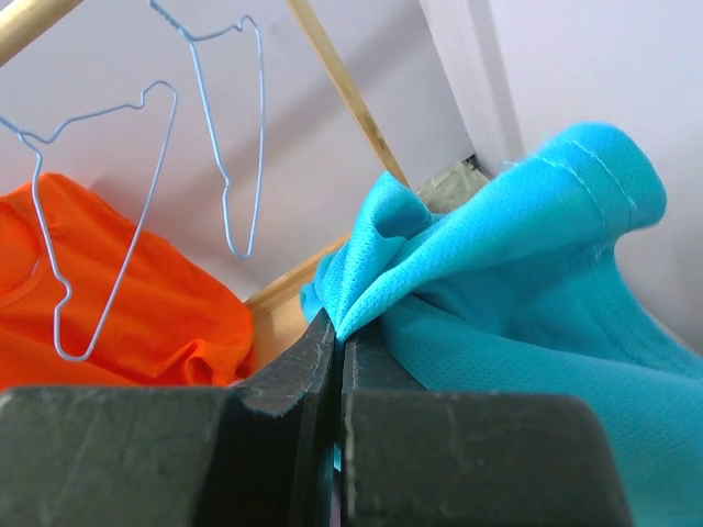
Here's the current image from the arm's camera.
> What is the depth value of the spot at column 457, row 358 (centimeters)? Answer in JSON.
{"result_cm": 11.1}
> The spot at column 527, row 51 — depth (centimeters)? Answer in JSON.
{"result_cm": 46.7}
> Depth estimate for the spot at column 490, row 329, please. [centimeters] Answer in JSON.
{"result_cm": 13.5}
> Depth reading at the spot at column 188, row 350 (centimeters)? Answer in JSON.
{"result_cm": 62.9}
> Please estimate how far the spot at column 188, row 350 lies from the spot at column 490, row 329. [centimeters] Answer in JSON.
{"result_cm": 58.4}
